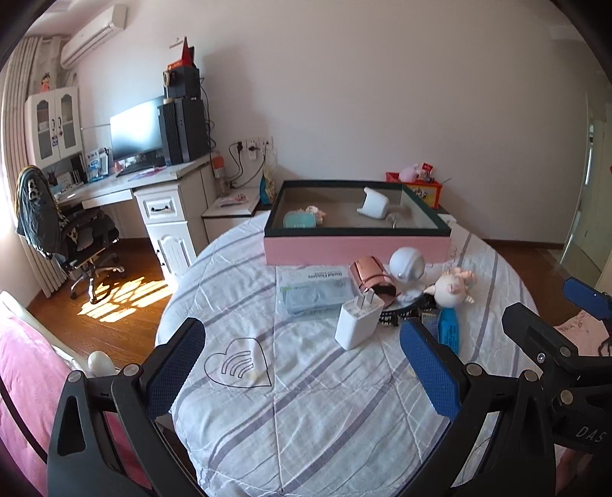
1. Is the striped cloth located at (x=306, y=421) more remote from the camera than the white holder located at (x=374, y=203)? Yes or no?
No
2. Is the rose-gold cup located at (x=373, y=279) more remote from the camera than the pink box located at (x=356, y=249)? Yes or no?
No
3. Is the white ball toy located at (x=406, y=263) more remote from the camera than the teal case located at (x=299, y=219)? Yes or no?
No
4. Is point (x=297, y=113) more remote from the camera than the pig doll located at (x=451, y=289)? Yes or no?
Yes
5. Is point (x=247, y=298) more remote from the camera than the white charger located at (x=358, y=319)? Yes or no?
Yes
